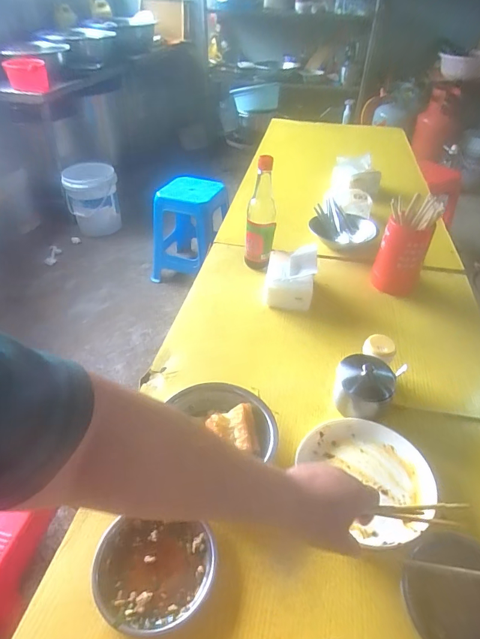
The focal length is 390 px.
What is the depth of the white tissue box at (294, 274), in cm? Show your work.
Endpoints: (300, 247), (300, 312)
Actual size ≈ 13.3 cm
Apparent size = 312 - 247 = 65 px
Distance from the camera = focal length · actual size / apparent size = 390 · 13.3 / 65 = 79.8 cm
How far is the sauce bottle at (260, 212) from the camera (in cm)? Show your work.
Endpoints: (265, 154), (258, 271)
Actual size ≈ 25.0 cm
Apparent size = √((265 - 258)² + (271 - 154)²) = 117 px
Distance from the camera = focal length · actual size / apparent size = 390 · 25.0 / 117 = 83.3 cm
